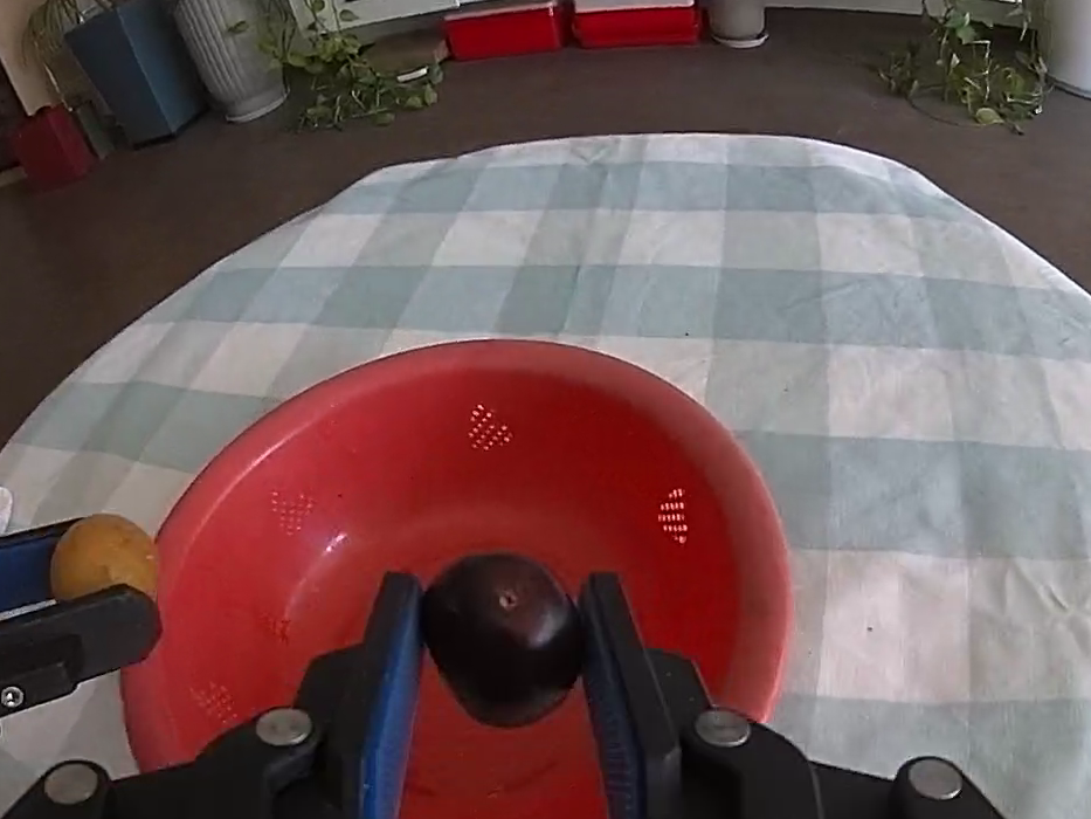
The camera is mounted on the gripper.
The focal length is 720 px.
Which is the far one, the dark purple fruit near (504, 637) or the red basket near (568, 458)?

It's the red basket.

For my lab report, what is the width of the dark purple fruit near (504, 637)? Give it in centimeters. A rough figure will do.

It's about 2 cm across.

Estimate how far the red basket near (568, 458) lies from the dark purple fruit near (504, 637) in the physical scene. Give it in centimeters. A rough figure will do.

Close to 15 cm.

